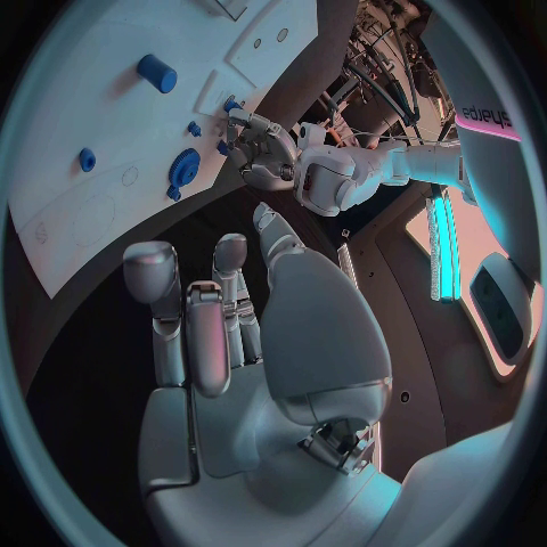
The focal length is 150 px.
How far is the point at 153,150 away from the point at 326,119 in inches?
64.43

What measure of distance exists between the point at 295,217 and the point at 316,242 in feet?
1.415

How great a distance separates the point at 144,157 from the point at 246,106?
198mm

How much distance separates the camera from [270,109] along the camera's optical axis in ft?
1.011

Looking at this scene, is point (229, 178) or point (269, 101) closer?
point (269, 101)

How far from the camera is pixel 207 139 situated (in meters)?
0.218

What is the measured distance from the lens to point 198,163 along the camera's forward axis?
22.3cm

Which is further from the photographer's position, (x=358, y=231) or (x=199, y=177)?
(x=358, y=231)

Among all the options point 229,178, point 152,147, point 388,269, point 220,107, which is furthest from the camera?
point 388,269

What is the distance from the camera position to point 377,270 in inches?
67.86

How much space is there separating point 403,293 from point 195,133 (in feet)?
6.354

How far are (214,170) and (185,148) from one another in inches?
5.83

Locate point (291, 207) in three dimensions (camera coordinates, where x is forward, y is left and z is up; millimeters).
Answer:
(2057, -304, 735)

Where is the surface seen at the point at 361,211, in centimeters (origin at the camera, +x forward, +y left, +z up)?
(235.1, -164.5, 88.5)

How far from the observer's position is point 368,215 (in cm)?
234.1

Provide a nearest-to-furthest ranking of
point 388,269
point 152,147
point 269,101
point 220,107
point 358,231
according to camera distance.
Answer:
1. point 152,147
2. point 220,107
3. point 269,101
4. point 388,269
5. point 358,231

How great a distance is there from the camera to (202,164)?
264 millimetres

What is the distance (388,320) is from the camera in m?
1.283

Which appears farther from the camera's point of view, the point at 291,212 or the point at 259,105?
the point at 291,212

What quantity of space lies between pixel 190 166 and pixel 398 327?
1.779 meters

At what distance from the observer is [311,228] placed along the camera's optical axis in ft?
7.422

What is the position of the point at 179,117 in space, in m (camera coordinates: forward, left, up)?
(0.134, 0.113, 0.157)

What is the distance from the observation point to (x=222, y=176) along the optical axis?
1.335 feet
